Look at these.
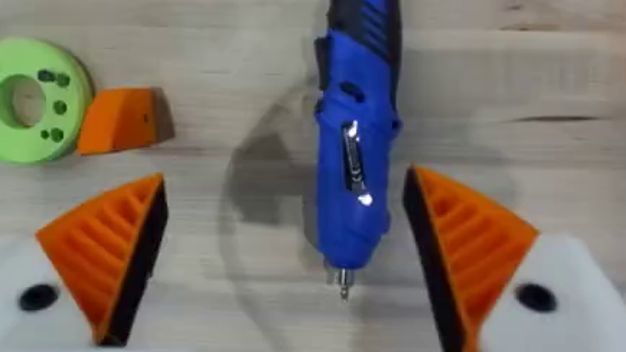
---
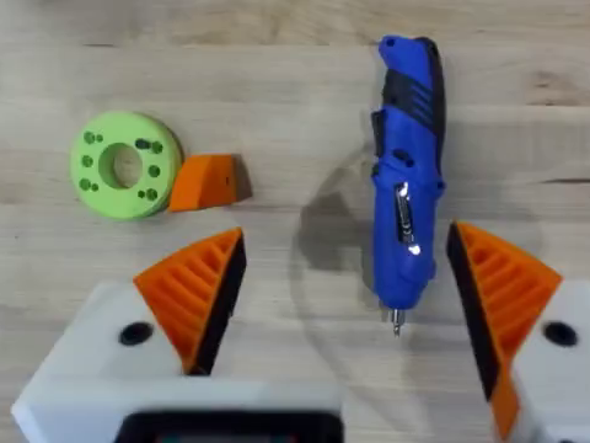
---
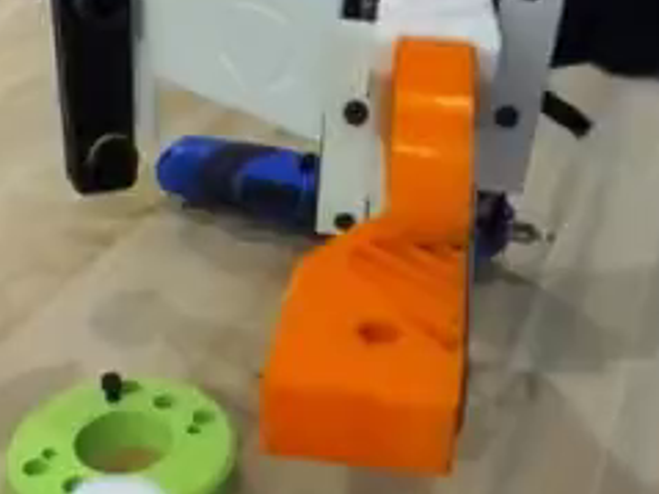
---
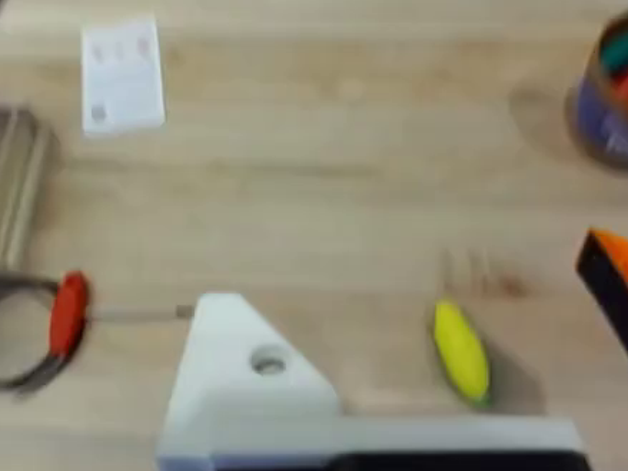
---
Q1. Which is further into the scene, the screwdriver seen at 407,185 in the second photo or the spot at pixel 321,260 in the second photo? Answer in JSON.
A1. {"estimate": "spot at pixel 321,260 in the second photo"}

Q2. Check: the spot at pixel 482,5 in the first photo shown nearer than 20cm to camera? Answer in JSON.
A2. {"estimate": false}

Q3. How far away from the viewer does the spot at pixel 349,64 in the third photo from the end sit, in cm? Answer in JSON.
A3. {"estimate_cm": 35.8}

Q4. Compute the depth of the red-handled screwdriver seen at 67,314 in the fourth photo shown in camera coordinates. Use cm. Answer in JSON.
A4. {"estimate_cm": 48.5}

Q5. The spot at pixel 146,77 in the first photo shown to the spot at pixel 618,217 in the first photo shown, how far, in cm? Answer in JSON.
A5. {"estimate_cm": 33.9}

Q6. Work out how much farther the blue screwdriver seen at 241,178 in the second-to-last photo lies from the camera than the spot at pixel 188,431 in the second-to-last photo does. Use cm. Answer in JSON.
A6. {"estimate_cm": 17.3}

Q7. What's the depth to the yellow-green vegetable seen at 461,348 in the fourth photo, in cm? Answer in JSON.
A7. {"estimate_cm": 41.9}

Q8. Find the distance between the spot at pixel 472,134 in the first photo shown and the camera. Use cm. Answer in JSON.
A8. {"estimate_cm": 37.0}

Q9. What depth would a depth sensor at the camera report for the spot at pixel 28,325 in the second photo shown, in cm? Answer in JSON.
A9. {"estimate_cm": 42.9}

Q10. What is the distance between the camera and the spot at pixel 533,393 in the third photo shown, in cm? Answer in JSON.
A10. {"estimate_cm": 46.0}

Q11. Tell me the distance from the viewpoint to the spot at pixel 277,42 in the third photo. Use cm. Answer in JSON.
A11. {"estimate_cm": 35.0}

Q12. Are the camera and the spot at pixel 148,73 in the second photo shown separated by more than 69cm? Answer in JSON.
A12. {"estimate": false}

